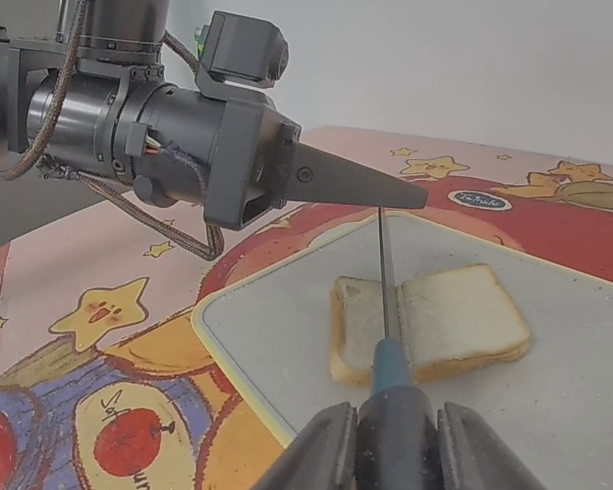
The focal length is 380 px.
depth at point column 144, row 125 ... 16.4 cm
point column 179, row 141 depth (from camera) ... 17.1 cm
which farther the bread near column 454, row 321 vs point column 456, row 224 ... point column 456, row 224
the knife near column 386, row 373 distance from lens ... 9.6 cm
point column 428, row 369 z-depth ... 16.7 cm
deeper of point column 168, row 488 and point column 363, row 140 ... point column 363, row 140
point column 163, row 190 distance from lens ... 18.7 cm
